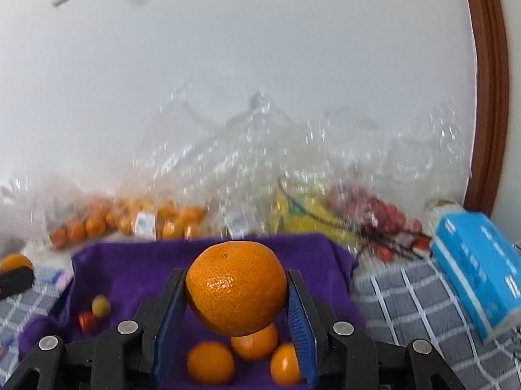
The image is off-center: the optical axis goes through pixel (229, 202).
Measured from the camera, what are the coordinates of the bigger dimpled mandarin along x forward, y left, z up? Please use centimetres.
(9.9, 0.0, -3.0)
